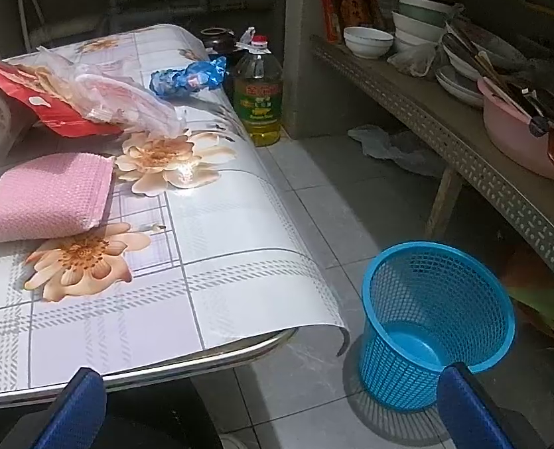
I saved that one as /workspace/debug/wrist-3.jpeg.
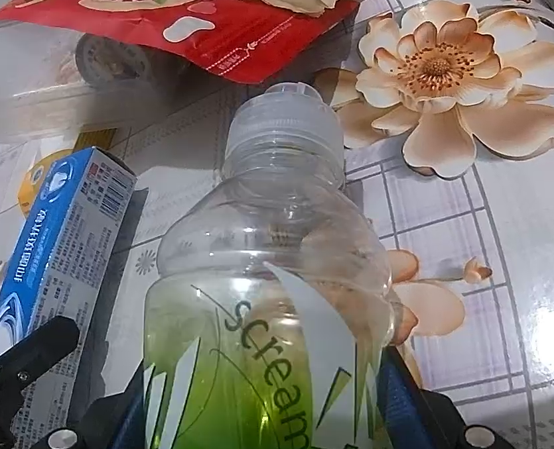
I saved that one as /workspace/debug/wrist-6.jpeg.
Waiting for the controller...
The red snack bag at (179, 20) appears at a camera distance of 14.7 cm.
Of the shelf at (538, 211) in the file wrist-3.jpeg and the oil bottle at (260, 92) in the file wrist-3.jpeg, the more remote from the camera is the oil bottle.
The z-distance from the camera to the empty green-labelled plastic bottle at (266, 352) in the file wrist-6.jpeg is 7.7 cm.
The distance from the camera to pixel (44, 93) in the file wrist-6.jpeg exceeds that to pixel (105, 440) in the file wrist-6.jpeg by 13.8 cm.
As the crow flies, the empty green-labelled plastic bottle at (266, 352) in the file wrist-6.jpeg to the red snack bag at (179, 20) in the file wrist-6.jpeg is 13.3 cm.
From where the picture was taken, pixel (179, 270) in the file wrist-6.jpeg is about 9.4 cm away.
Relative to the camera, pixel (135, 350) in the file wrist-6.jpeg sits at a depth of 18.2 cm.
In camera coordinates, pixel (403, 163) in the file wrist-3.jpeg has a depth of 120.2 cm.
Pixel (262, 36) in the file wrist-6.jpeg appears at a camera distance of 15.7 cm.
